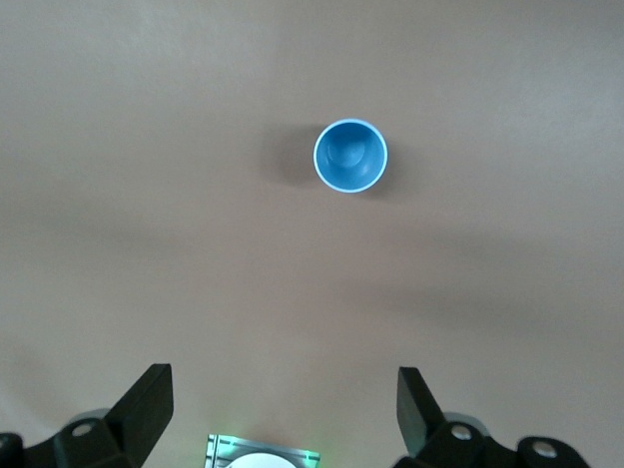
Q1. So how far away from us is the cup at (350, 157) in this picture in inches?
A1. Depth: 20 in.

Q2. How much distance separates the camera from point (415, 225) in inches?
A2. 21 in or so.

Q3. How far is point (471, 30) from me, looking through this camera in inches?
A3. Its depth is about 18 in.

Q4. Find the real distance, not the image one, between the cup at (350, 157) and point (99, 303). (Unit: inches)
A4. 17 in

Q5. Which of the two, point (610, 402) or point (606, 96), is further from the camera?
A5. Point (610, 402) is deeper.

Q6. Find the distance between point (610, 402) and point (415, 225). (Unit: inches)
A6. About 17 in apart.

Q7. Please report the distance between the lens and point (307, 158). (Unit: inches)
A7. The camera is 20 in from point (307, 158).

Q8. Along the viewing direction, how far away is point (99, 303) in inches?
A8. That's 23 in.

